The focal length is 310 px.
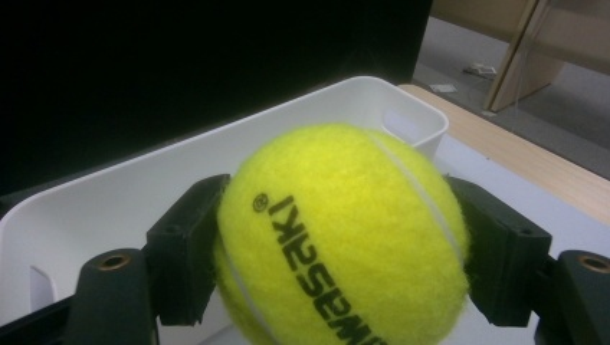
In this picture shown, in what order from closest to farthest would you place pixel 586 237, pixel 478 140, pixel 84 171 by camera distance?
pixel 586 237 < pixel 478 140 < pixel 84 171

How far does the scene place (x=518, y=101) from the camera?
1657 millimetres

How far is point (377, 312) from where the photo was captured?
6.5cm

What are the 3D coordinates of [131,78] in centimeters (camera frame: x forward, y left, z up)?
(108.1, 60.1, 32.7)

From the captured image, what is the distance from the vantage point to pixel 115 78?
1.05 metres

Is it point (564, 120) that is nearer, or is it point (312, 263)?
point (312, 263)

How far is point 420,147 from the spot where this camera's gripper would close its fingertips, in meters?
0.13

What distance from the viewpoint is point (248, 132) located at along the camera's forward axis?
24.0 cm

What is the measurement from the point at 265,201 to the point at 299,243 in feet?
0.04

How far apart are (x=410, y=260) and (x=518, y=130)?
1745mm

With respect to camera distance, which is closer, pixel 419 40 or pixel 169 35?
pixel 169 35

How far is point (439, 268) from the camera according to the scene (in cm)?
6.6

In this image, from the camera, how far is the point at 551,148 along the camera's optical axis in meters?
1.38

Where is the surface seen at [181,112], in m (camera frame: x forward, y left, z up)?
(1.272, 0.499, 0.242)

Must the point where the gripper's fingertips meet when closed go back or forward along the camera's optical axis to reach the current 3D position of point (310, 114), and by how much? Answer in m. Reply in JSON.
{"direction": "forward", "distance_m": 0.154}

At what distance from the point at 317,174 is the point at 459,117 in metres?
0.44

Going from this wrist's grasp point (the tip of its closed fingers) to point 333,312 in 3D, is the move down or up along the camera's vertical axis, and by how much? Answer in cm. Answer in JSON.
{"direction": "down", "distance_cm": 2.3}

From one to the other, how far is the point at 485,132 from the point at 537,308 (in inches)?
15.89

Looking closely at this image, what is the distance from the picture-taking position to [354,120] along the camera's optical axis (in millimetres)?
299

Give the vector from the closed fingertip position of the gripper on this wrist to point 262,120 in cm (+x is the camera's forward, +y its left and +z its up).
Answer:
(12.9, 4.1, 4.7)

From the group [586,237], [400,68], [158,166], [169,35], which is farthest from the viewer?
[400,68]

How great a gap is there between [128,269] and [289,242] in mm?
32

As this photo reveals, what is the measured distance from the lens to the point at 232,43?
1.20 meters

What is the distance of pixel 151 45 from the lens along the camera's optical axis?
3.430 ft

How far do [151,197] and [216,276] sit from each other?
164 mm

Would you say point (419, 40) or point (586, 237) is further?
point (419, 40)

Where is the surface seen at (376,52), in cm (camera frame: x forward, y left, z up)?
(139.2, -32.0, 53.5)
